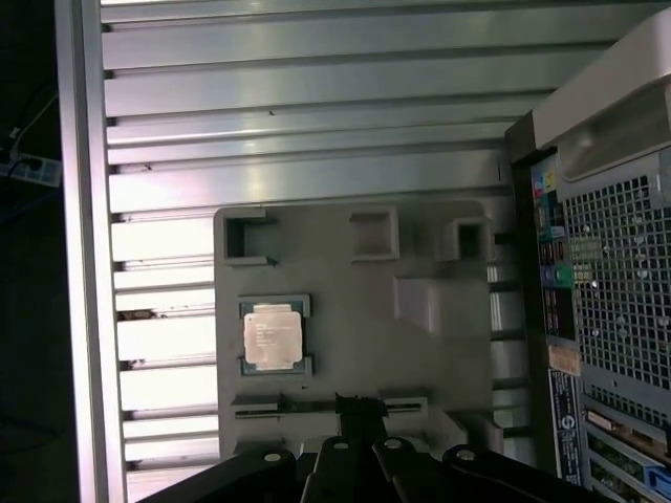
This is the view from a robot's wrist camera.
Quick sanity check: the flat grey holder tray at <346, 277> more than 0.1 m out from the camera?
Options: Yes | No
Yes
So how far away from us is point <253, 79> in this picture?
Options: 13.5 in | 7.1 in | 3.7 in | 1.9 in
13.5 in
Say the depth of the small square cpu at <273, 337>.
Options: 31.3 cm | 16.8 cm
31.3 cm
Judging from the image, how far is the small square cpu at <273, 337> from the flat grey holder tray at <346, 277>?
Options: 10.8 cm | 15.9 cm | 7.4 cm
7.4 cm
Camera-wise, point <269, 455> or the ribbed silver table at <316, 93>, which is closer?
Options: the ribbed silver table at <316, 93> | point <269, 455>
point <269, 455>
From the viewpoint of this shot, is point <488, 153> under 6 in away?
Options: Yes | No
No
